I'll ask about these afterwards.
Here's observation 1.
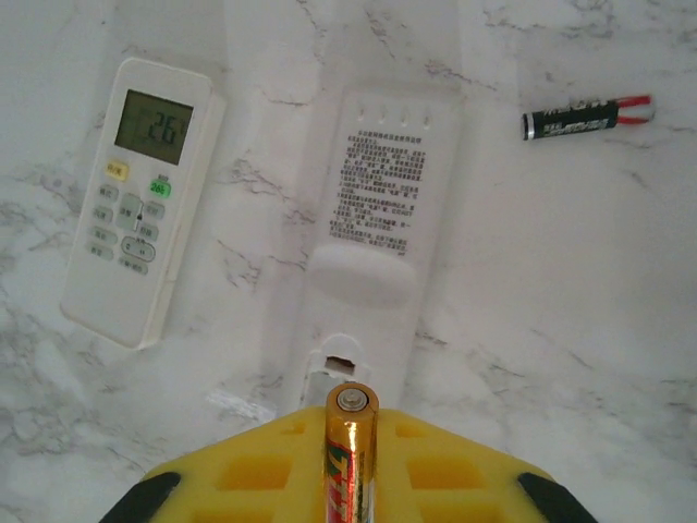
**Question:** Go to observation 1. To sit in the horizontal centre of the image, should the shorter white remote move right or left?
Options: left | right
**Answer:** right

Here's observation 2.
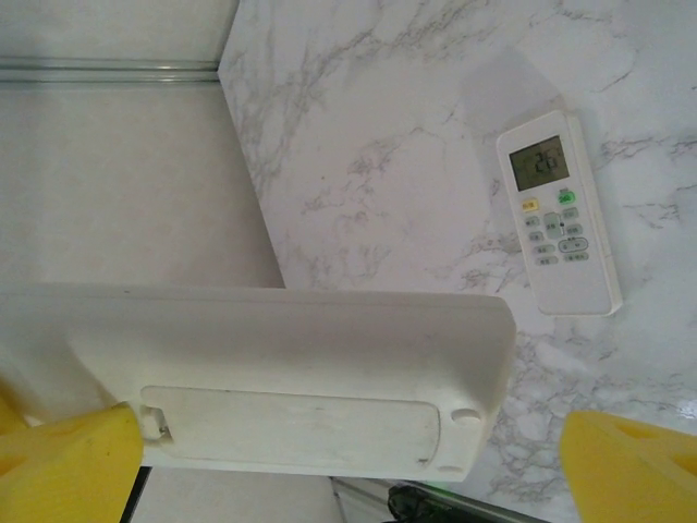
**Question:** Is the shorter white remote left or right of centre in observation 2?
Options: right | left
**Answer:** right

